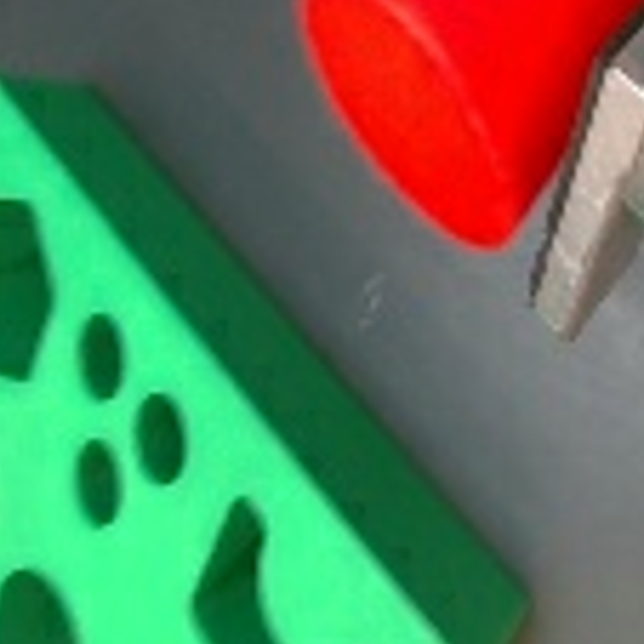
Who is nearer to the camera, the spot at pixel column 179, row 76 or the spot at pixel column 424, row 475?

the spot at pixel column 424, row 475

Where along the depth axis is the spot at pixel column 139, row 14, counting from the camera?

13.6 in

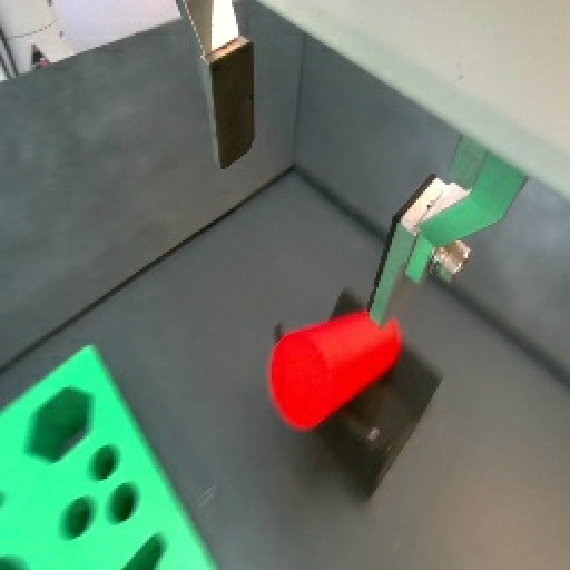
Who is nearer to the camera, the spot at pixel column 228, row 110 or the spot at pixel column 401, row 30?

the spot at pixel column 401, row 30

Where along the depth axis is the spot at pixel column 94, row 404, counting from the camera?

11.8 in

